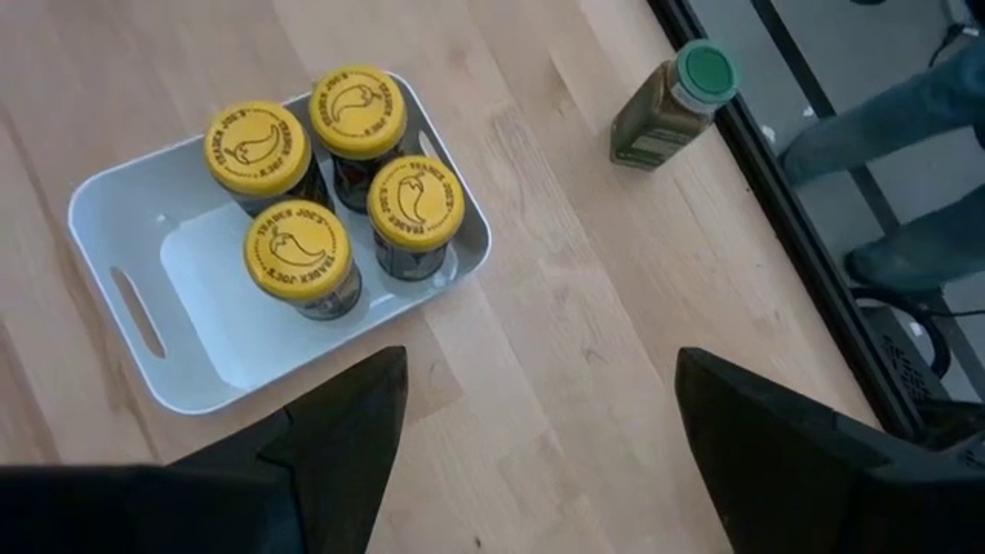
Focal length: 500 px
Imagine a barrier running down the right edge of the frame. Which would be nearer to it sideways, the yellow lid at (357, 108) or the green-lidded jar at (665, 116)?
The green-lidded jar.
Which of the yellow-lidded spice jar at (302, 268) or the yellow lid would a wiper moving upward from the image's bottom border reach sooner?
The yellow-lidded spice jar.
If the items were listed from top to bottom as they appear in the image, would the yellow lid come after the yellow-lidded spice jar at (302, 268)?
No.
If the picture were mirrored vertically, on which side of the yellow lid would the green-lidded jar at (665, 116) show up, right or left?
Right.
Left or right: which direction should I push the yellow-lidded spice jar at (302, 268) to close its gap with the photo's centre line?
Right.
